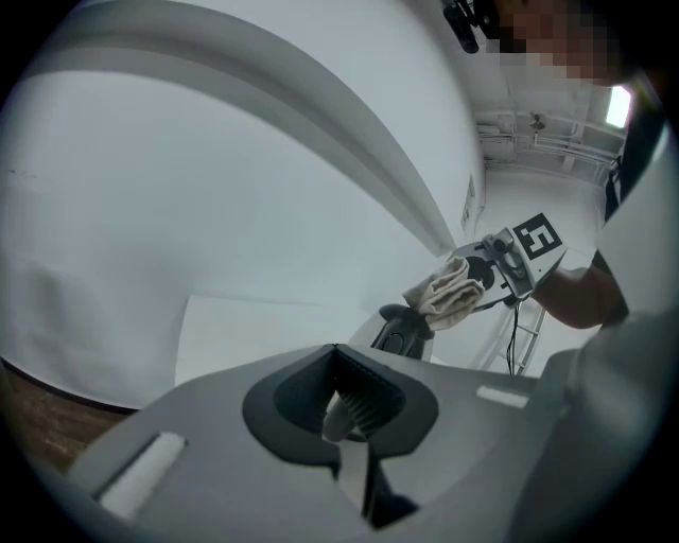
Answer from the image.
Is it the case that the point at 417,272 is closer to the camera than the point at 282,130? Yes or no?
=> no
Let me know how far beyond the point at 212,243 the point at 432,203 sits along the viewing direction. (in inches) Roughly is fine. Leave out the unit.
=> 15
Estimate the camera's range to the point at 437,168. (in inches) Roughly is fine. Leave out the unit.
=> 26
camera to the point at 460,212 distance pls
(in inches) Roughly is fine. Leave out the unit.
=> 44
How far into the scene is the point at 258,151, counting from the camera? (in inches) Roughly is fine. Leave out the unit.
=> 14
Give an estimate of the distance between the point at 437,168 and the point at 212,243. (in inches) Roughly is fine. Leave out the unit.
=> 40
